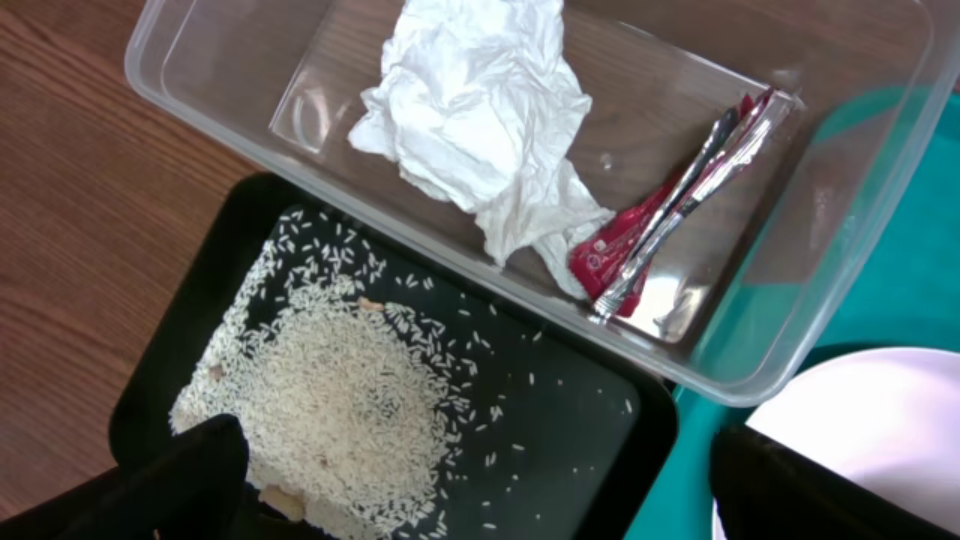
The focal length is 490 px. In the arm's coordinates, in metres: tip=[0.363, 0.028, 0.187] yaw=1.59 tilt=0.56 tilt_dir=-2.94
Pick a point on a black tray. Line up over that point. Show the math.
Black tray: at (567, 417)
Spot straight below the gripper: (517, 361)
Gap right in the picture ≈ 0.029 m
Gap up in the picture ≈ -0.032 m
Picture right, in the arm's axes = (cos(yaw), sin(yaw)) = (cos(1.59), sin(1.59)) = (-0.019, 1.000)
Picture up, in the arm's axes = (-sin(yaw), cos(yaw)) = (-1.000, -0.019)
Move = gap right × picture right + gap up × picture up = 0.029 × (-0.019, 1.000) + (-0.032) × (-1.000, -0.019) = (0.031, 0.030) m
New position = tip + move = (0.363, 0.028) + (0.031, 0.030) = (0.394, 0.058) m
Distance to move = √(0.031² + 0.030²) = 0.043 m
Already lined up (within 0.02 m)? 0.043 ≥ 0.02, so no
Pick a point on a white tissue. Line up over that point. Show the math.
White tissue: at (477, 104)
Spot straight below the gripper: (517, 361)
Gap right in the picture ≈ -0.020 m
Gap up in the picture ≈ 0.142 m
Picture right, in the arm's axes = (cos(yaw), sin(yaw)) = (cos(1.59), sin(1.59)) = (-0.019, 1.000)
Picture up, in the arm's axes = (-sin(yaw), cos(yaw)) = (-1.000, -0.019)
Move = gap right × picture right + gap up × picture up = -0.020 × (-0.019, 1.000) + 0.142 × (-1.000, -0.019) = (-0.142, -0.023) m
New position = tip + move = (0.363, 0.028) + (-0.142, -0.023) = (0.221, 0.005) m
Distance to move = √((-0.142)² + (-0.023)²) = 0.144 m
Already lined up (within 0.02 m)? 0.144 ≥ 0.02, so no
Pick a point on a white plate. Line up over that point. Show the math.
White plate: at (864, 413)
Spot straight below the gripper: (517, 361)
Gap right in the picture ≈ 0.186 m
Gap up in the picture ≈ -0.024 m
Picture right, in the arm's axes = (cos(yaw), sin(yaw)) = (cos(1.59), sin(1.59)) = (-0.019, 1.000)
Picture up, in the arm's axes = (-sin(yaw), cos(yaw)) = (-1.000, -0.019)
Move = gap right × picture right + gap up × picture up = 0.186 × (-0.019, 1.000) + (-0.024) × (-1.000, -0.019) = (0.020, 0.186) m
New position = tip + move = (0.363, 0.028) + (0.020, 0.186) = (0.383, 0.214) m
Distance to move = √(0.020² + 0.186²) = 0.187 m
Already lined up (within 0.02 m)? 0.187 ≥ 0.02, so no
